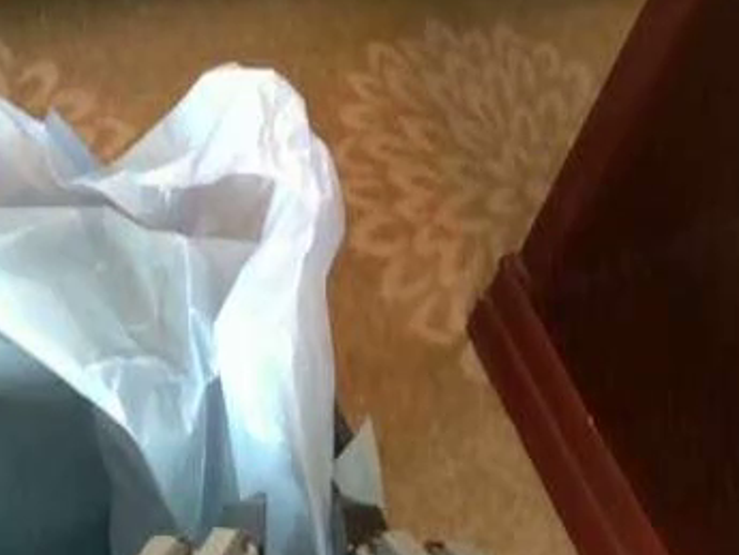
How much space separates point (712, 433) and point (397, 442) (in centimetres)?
21.5

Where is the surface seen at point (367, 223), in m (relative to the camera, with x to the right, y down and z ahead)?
(-0.005, -0.038, 0.678)

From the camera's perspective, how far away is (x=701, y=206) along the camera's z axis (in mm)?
473

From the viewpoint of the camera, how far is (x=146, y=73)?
2.276 ft

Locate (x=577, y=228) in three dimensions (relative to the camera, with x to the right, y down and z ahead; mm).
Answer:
(152, -27, 550)

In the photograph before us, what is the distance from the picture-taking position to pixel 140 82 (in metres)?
0.686

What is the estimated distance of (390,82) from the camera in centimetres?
79.9

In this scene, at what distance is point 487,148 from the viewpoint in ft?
2.592

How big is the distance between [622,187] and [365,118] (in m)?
0.310

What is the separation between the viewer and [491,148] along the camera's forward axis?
31.22 inches

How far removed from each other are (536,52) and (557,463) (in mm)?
473

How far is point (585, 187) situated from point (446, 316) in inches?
6.25

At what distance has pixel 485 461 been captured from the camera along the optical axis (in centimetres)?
58.1

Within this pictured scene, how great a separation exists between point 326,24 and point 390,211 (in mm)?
223

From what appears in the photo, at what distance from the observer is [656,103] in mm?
486

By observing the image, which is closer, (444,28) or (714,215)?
(714,215)

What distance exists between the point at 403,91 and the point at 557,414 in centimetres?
34.4

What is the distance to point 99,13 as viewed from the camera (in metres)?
0.722

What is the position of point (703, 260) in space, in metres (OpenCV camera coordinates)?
(0.208, -0.008, 0.475)
